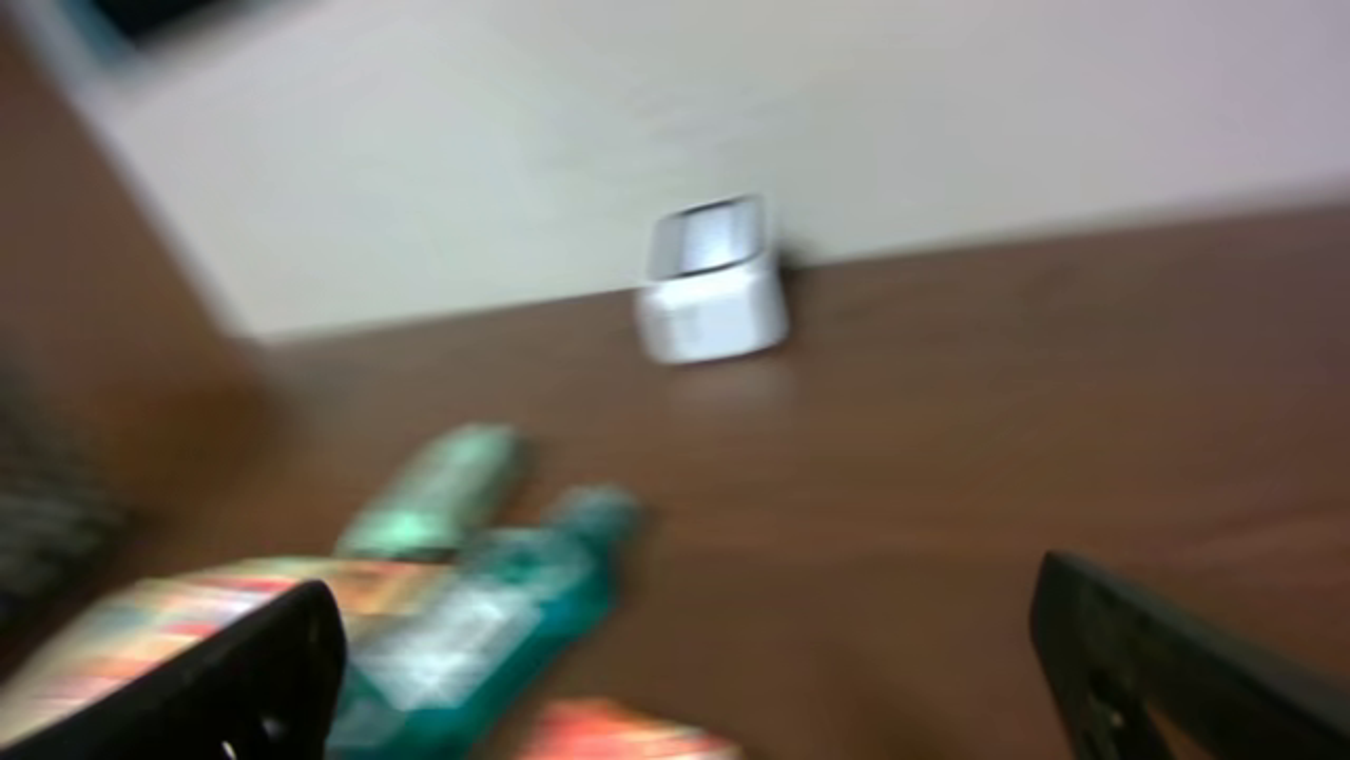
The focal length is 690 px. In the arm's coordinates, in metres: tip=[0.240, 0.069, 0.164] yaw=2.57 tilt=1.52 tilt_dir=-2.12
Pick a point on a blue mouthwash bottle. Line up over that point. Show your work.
Blue mouthwash bottle: at (437, 674)
Going straight down, the gripper lands: below the picture
Offset right in the picture ≈ -0.149 m
Offset up in the picture ≈ 0.131 m
Picture right, in the arm's axes = (cos(yaw), sin(yaw)) = (cos(2.57), sin(2.57)) = (-0.841, 0.541)
Picture up, in the arm's axes = (-sin(yaw), cos(yaw)) = (-0.541, -0.841)
Move = offset right × picture right + offset up × picture up = -0.149 × (-0.841, 0.541) + 0.131 × (-0.541, -0.841) = (0.054, -0.191) m
Goal = tip + move = (0.240, 0.069) + (0.054, -0.191) = (0.294, -0.122) m
Length of the move = √(0.054² + (-0.191)²) = 0.198 m
Lined up before moving (within 0.02 m)? 0.198 ≥ 0.02, so no
